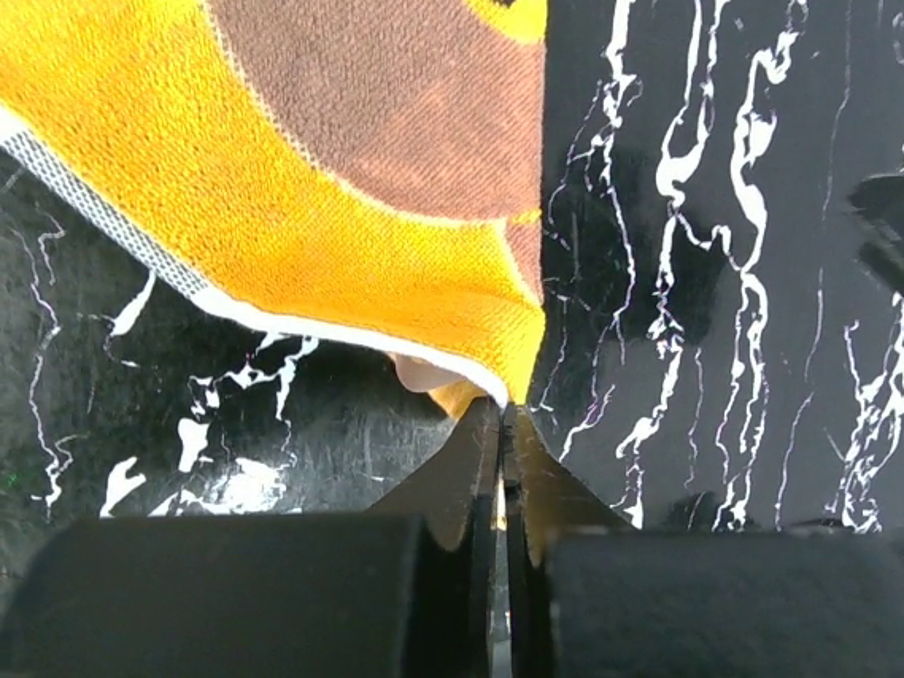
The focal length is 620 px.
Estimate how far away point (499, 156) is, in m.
0.18
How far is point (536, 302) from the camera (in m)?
0.19
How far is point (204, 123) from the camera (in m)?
0.14
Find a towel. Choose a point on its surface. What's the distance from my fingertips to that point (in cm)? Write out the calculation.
Where the fingertips would meet: pixel (502, 424), depth ≈ 14.9 cm
Towel: pixel (302, 132), depth ≈ 15.6 cm
Ahead = object depth − fingertip depth = 15.6 − 14.9 = 0.7 cm
Right of the fingertips ≈ -5.1 cm
Down from the fingertips ≈ -7.3 cm
Distance = √(ahead² + right² + down²) = √(0.7² + (-5.1)² + (-7.3)²) = 8.9 cm
